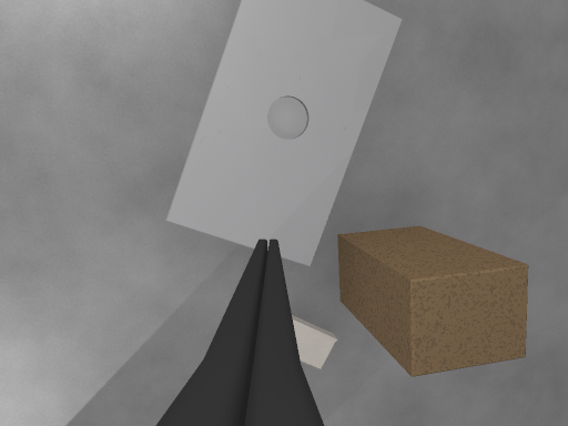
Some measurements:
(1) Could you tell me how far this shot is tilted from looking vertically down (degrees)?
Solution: 14
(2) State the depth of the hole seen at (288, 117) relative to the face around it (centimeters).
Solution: 0.3
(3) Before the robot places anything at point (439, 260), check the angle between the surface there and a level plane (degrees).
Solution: 90
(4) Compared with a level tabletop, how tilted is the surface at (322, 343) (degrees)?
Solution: 1
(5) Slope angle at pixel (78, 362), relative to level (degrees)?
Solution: 0
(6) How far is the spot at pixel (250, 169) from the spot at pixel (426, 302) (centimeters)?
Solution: 9.6
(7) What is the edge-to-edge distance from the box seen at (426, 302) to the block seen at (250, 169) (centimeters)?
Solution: 2.0
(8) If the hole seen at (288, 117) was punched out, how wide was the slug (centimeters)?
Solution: 2.0
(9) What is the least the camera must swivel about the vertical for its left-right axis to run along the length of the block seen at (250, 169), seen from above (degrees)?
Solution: 70
